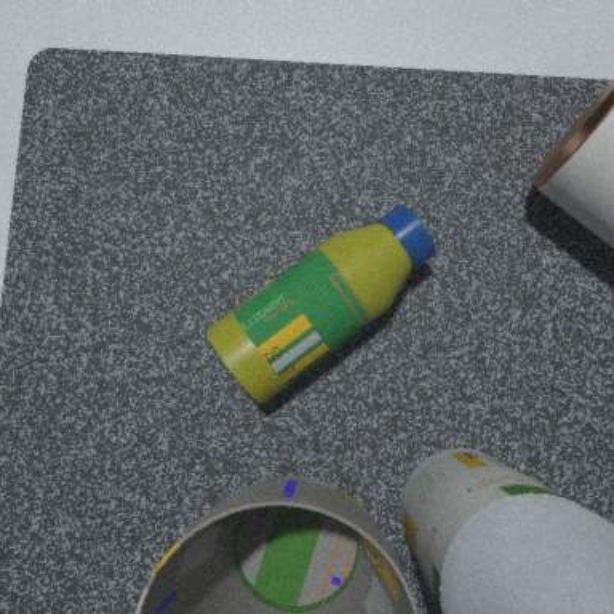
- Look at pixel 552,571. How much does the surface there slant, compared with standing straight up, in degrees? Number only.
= 24
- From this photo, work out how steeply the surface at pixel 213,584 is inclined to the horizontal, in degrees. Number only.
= 79
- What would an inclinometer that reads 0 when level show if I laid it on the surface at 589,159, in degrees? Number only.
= 48
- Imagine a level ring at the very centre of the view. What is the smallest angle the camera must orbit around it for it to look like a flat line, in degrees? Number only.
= 84
